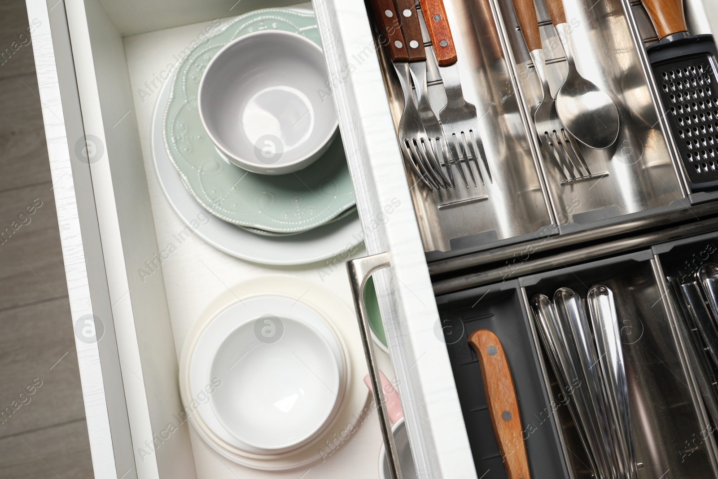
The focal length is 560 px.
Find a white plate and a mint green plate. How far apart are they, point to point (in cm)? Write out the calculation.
White plate: pixel (239, 236), depth: about 53.7 cm
Mint green plate: pixel (233, 181), depth: about 53.7 cm
Difference across the image: about 5.3 cm
Depth difference = 53.7 - 53.7 = 0.0 cm
Straight-line distance = sqrt(difference across the image^2 + depth difference^2) = sqrt(5.3^2 + 0.0^2) = 5.3 cm
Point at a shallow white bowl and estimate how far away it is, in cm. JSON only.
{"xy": [268, 102], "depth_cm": 55.5}
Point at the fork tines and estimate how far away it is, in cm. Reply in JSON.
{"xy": [566, 154], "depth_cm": 47.1}
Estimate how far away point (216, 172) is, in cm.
53.7
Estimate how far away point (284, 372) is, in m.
0.521
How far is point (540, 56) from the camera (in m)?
0.479
